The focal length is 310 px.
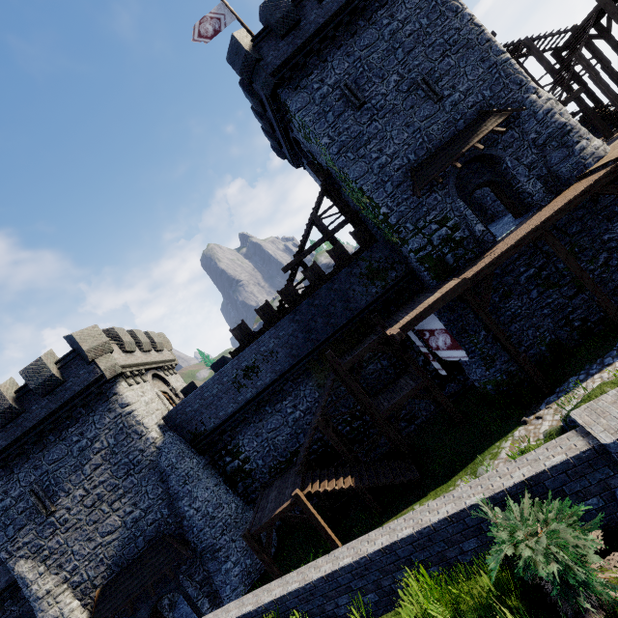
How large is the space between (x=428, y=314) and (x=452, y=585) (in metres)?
10.2

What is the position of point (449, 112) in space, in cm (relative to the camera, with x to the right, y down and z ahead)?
(725, -1015, 1595)

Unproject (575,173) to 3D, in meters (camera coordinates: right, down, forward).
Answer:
(12.85, -6.56, 14.93)

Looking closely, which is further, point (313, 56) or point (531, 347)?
point (313, 56)

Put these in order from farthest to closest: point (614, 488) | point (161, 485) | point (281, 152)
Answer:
1. point (281, 152)
2. point (161, 485)
3. point (614, 488)

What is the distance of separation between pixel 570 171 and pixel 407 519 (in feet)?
58.1

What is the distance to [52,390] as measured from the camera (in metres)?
16.9

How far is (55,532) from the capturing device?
16.7m

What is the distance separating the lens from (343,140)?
655 inches

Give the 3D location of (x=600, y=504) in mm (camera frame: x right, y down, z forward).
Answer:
(4685, 3147, 4973)

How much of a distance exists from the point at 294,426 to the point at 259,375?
3919mm

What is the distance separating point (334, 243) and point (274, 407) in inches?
441

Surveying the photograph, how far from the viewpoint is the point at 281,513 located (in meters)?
13.9

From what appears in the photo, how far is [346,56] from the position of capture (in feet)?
53.9

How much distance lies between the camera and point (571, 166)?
15039 mm

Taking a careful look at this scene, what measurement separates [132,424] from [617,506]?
19.9m

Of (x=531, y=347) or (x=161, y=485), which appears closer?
(x=531, y=347)

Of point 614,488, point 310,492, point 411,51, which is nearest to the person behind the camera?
point 614,488

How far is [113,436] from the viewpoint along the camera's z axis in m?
17.5

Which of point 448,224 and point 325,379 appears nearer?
point 448,224

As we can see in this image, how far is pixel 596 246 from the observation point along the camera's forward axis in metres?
14.8

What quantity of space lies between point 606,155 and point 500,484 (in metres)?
17.2

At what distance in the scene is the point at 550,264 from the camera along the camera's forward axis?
15.1 meters
